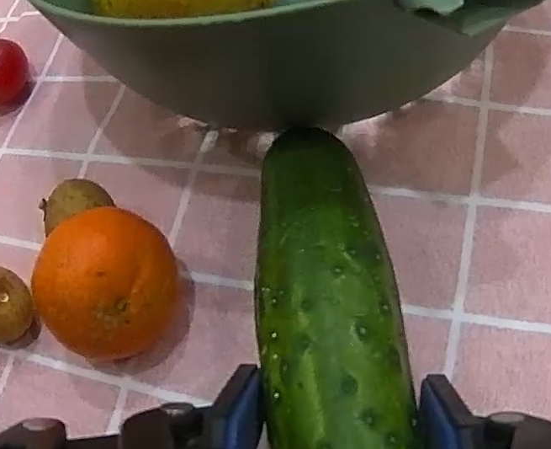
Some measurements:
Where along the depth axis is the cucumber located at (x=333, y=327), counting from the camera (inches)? 5.1
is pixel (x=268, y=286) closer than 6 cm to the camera No.
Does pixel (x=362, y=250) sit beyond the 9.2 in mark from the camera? No.
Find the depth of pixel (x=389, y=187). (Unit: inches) 7.8
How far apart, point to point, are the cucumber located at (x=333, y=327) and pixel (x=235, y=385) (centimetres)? 2.4
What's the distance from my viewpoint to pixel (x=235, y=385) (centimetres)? 13.0
